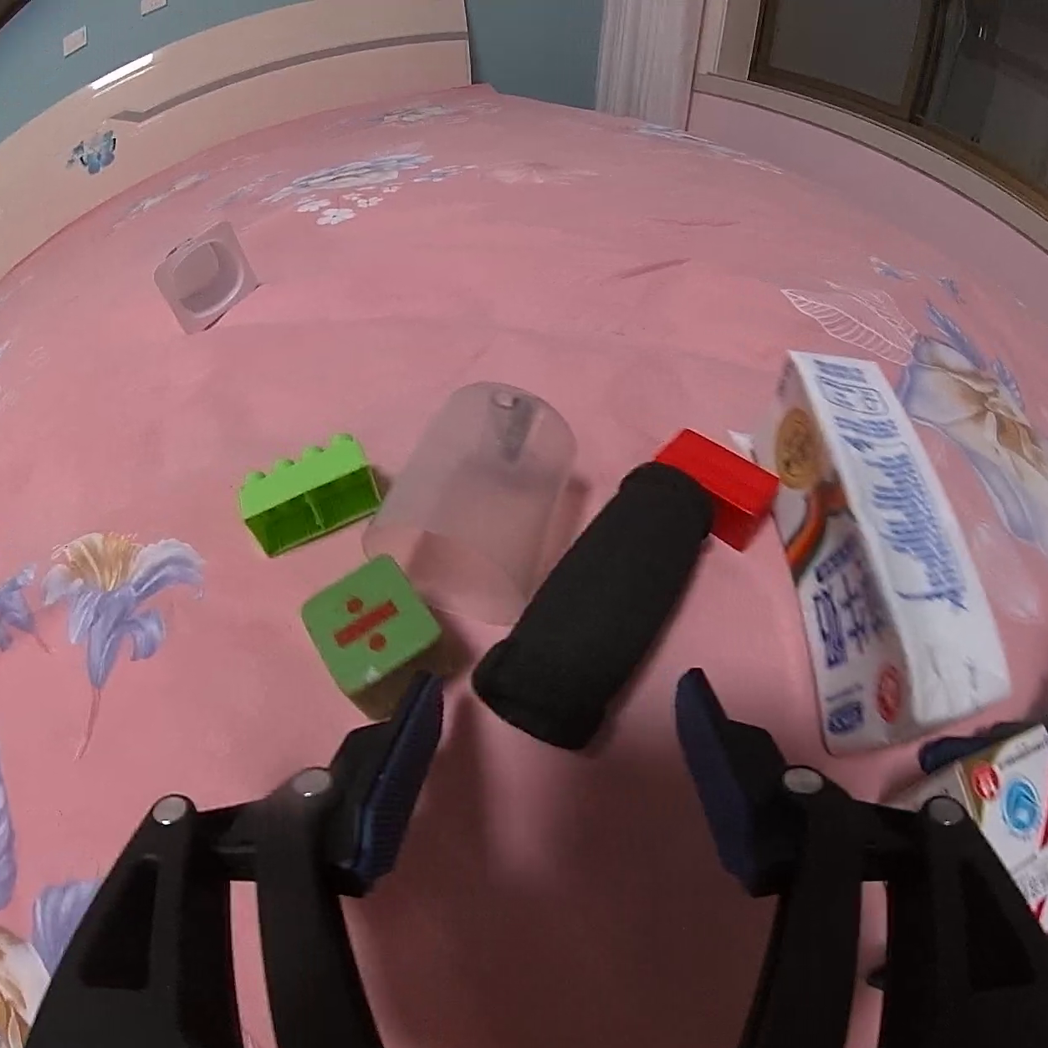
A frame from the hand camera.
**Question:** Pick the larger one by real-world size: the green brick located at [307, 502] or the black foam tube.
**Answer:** The black foam tube

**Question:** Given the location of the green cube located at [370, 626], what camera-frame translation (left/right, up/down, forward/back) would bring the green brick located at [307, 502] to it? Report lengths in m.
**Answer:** Right 0.031 m; down 0.034 m; back 0.023 m

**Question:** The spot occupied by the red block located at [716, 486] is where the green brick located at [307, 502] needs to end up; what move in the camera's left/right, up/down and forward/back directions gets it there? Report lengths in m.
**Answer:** Right 0.127 m; up 0.006 m; forward 0.015 m

